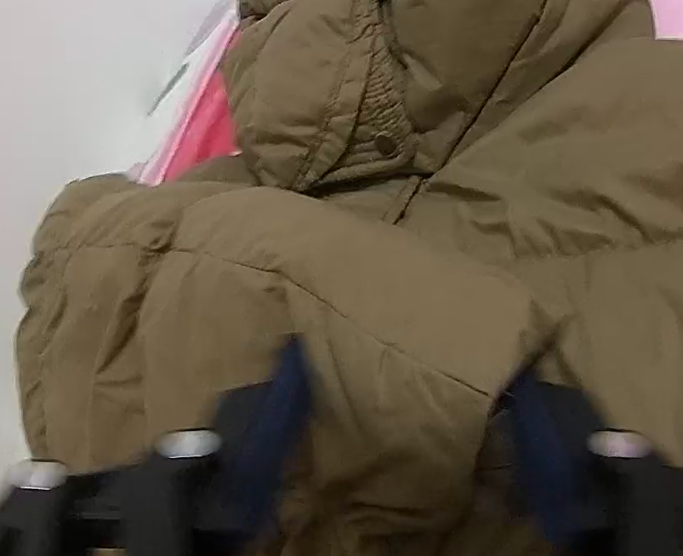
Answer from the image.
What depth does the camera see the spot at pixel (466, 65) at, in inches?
8.2 inches

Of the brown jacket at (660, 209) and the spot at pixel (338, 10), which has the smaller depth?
the brown jacket at (660, 209)

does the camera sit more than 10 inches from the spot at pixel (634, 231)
no

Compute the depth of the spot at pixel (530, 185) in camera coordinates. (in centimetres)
18.5 centimetres

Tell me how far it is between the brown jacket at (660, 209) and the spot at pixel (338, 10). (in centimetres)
18.1 centimetres

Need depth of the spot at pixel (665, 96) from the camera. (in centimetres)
15.8 centimetres

